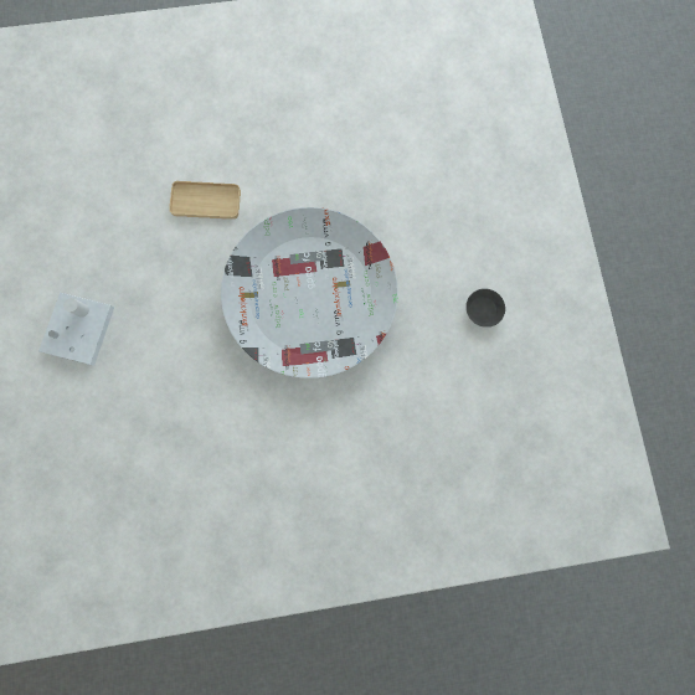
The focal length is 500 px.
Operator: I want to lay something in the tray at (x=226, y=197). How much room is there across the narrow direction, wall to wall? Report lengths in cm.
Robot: 5.6 centimeters
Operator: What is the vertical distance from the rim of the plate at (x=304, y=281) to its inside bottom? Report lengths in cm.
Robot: 2.8 centimeters
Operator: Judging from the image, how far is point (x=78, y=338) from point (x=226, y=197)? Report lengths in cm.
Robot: 32.6 centimeters
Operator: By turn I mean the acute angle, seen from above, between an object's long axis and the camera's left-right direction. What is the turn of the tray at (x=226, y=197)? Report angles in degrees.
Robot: 3 degrees
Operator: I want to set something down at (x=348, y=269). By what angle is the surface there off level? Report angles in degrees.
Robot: 0 degrees
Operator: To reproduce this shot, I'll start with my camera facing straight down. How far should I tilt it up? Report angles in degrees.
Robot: 10 degrees
